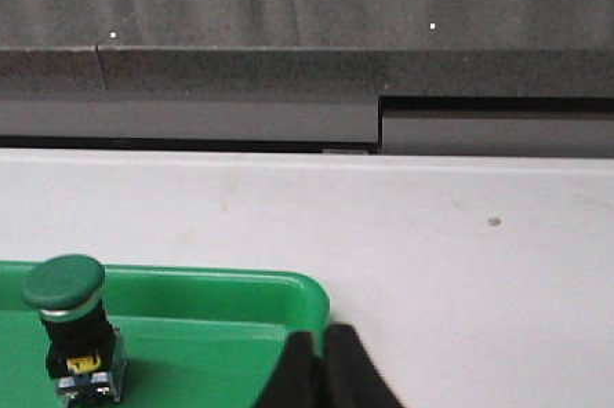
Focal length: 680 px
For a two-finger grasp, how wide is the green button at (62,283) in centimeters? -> 3.6 centimeters
